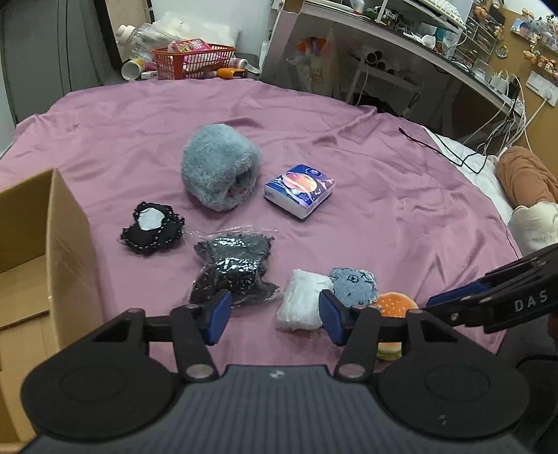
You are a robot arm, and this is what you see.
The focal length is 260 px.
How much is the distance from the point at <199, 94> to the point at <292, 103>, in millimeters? About 179 mm
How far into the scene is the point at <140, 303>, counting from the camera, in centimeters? About 19.1 cm
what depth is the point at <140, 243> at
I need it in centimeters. About 21.6 cm
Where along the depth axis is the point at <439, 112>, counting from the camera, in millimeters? About 1024 mm
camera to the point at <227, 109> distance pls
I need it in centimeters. About 40.8 cm
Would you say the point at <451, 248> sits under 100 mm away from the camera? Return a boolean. False
